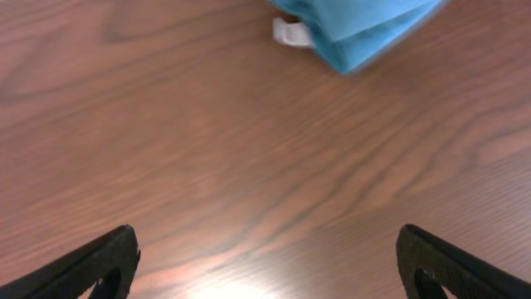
Along the gripper's pointing direction, the cloth located at column 357, row 27 lies ahead of the fingertips by 17.2cm.
Taken left-right from the claw, the cloth located at column 357, row 27 is located 7.7cm to the right.
